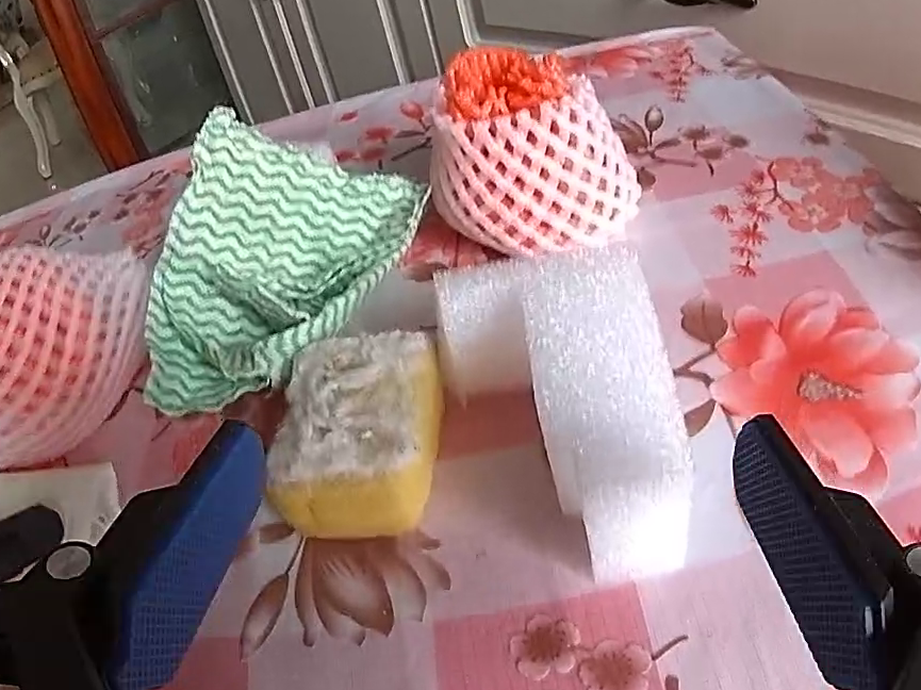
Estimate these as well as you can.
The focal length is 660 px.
Q: If the L-shaped white foam block near [610, 414] were slid sideways to the nearer side edge of the photo, which edge would it reach, left or right?
A: Right
Q: To slip past the L-shaped white foam block near [610, 414] without contact, should the gripper travel along the right or left part of the frame?
A: Left
